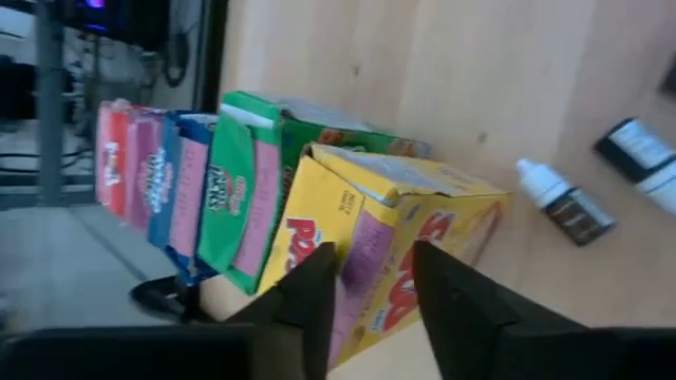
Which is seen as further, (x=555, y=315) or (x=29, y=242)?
(x=29, y=242)

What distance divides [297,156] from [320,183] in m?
0.024

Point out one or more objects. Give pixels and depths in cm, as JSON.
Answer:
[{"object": "yellow carton", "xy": [392, 248], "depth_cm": 9.7}, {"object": "green carton", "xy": [254, 181], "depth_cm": 12.3}, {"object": "red carton", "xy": [111, 158], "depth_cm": 20.6}, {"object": "blue-white carton", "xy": [180, 185], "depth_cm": 15.1}]

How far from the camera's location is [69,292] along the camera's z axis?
11.443ft

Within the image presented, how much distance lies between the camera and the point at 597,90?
6.19 inches

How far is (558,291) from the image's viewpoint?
6.76 inches

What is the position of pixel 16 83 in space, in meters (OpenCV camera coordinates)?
(-2.142, -0.724, 2.238)

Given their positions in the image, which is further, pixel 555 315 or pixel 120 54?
pixel 120 54

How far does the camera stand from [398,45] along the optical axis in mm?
218

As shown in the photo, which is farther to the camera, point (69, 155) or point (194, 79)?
point (69, 155)

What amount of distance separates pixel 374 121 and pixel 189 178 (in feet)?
0.423

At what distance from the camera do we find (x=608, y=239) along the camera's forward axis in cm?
15.8

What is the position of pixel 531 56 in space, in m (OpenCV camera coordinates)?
(0.097, -0.070, 0.173)

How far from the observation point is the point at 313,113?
14.2 cm

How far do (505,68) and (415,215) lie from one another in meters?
0.127

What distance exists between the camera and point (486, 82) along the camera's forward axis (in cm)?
18.7

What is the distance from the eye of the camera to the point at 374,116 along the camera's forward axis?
0.232 meters

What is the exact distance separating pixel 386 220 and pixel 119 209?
0.602ft
